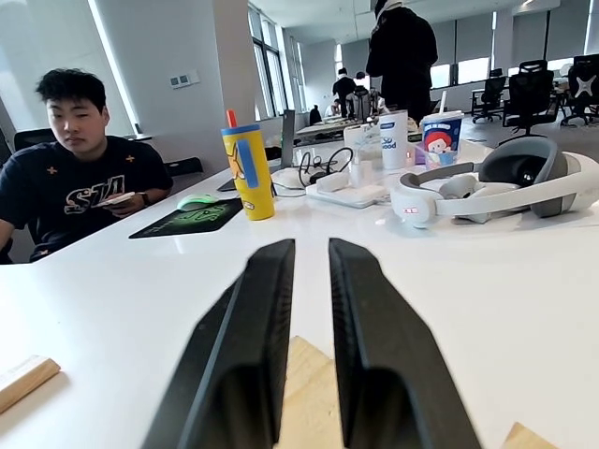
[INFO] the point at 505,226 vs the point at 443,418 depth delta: 37.9 centimeters
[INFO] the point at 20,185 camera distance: 94.6 centimeters
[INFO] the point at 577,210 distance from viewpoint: 42.6 centimeters
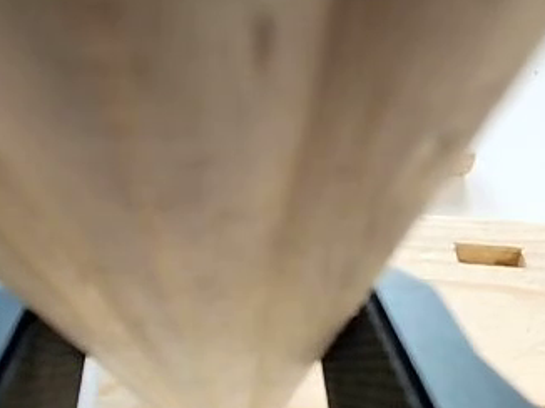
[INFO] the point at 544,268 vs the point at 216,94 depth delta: 15.5 centimeters
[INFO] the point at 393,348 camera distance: 6.8 centimeters
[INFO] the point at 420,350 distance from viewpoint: 6.7 centimeters
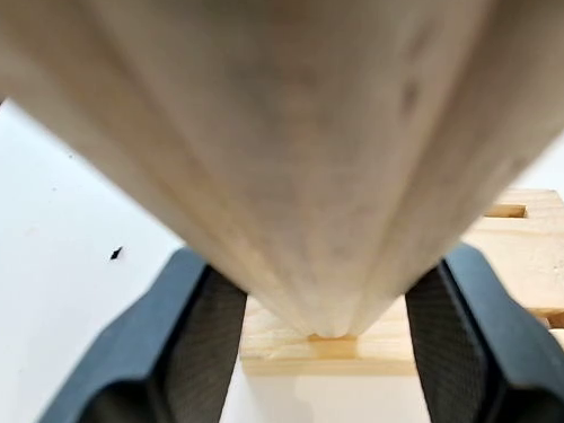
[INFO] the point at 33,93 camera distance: 4.5 centimeters
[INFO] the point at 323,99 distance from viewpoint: 4.2 centimeters
